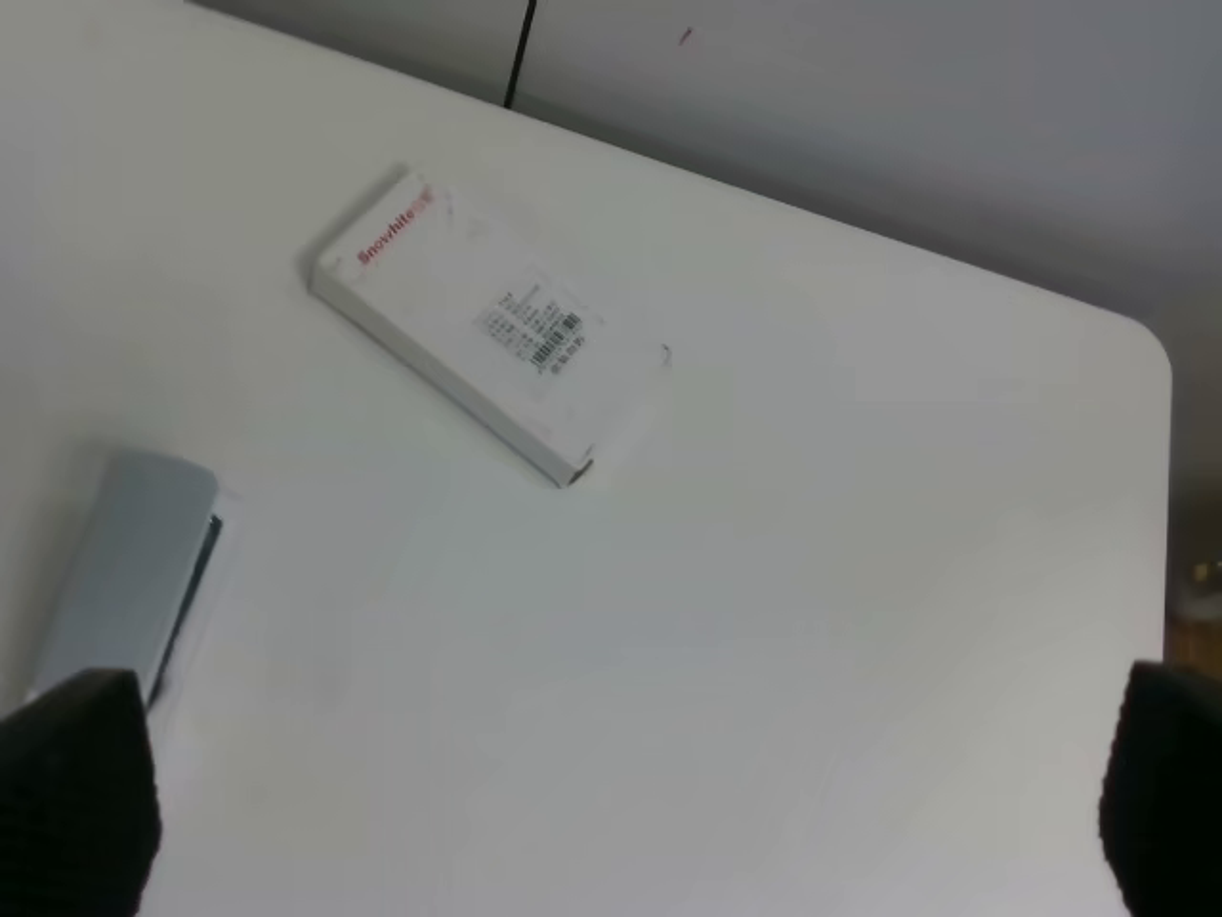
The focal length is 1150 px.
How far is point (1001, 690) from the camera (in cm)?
55.3
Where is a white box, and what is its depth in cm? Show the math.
Pixel: (426, 272)
Endpoints: (363, 216), (623, 420)
Size in the image = √((623 - 363)² + (420 - 216)²) = 330 px
Actual size ≈ 14.8 cm
Distance = focal length · actual size / size in the image = 1150 · 14.8 / 330 = 51.6 cm
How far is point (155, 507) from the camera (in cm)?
40.6
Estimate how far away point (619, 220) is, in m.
0.59
